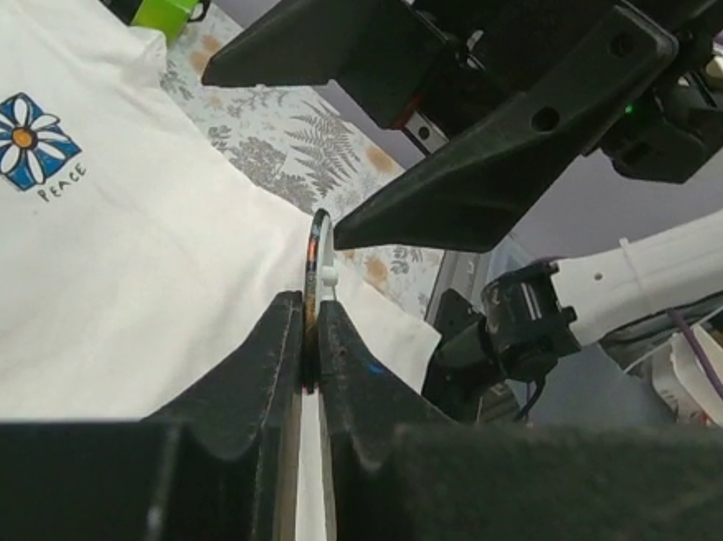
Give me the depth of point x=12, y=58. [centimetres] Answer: Roughly 51 centimetres
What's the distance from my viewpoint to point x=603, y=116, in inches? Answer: Roughly 9 inches
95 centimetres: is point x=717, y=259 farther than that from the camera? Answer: No
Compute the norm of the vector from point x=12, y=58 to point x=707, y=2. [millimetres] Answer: Roughly 501 millimetres
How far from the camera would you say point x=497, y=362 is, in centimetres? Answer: Roughly 61 centimetres
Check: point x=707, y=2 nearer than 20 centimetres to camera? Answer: No
